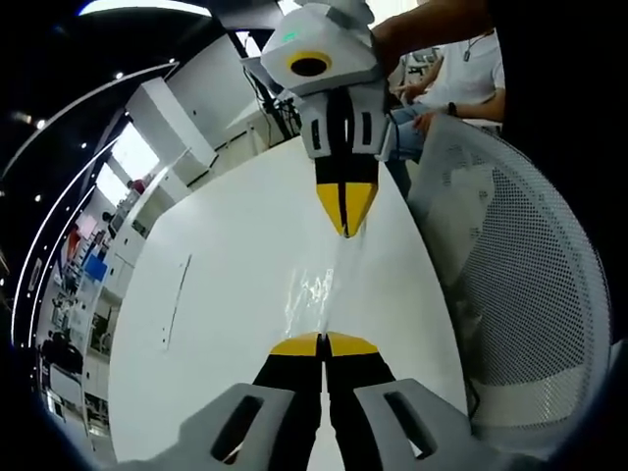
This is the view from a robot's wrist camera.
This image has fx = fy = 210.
Q1. depth from camera for the spot at pixel (383, 207)
A1. Roughly 36.6 cm.

Q2. Roughly how far is the spot at pixel (197, 134) from the spot at pixel (267, 312) in the actual scene?
A2. Roughly 463.6 cm.

Q3. Between the spot at pixel (267, 312) and the spot at pixel (189, 202), which is nearer the lens?
A3. the spot at pixel (267, 312)

Q4. Give the 3D distance separating the spot at pixel (272, 186) and the spot at pixel (366, 105).
A4. About 47.1 cm, straight-line.

Q5. Order the spot at pixel (272, 186) and the spot at pixel (197, 134) by distance to the camera: which is closest?
A5. The spot at pixel (272, 186) is closest.

Q6. The spot at pixel (162, 199): more than 500 cm from the lens or not? True or false?
A6. false

Q7. Let me know the depth of the spot at pixel (366, 105).
A7. It's about 13.2 cm away.

Q8. Please estimate how far the spot at pixel (162, 199) lies from the spot at pixel (383, 207).
A8. I'd say 323.9 cm.

